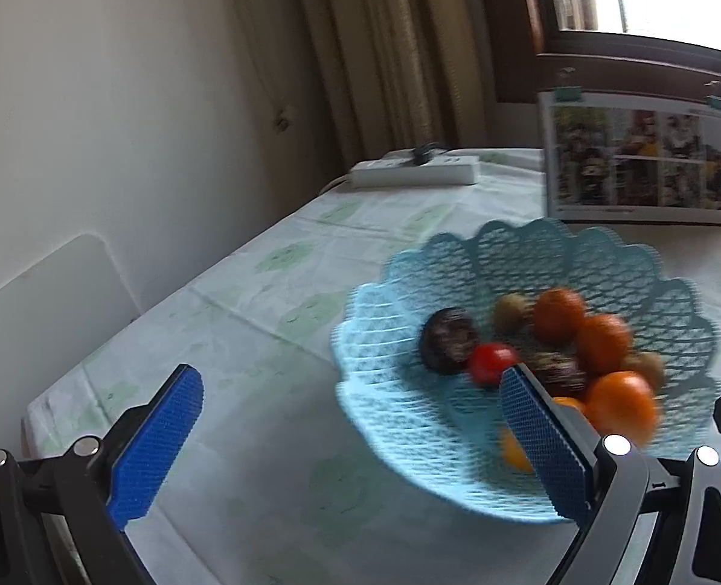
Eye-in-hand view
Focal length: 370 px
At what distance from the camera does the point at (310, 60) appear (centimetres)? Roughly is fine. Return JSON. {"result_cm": 76}
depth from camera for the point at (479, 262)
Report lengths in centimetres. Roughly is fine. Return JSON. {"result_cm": 26}
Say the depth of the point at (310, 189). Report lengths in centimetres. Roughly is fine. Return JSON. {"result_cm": 88}
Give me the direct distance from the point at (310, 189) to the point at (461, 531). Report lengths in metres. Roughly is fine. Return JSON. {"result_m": 0.83}
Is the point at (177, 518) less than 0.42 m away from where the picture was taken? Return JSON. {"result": true}
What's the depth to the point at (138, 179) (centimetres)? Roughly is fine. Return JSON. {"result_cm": 57}
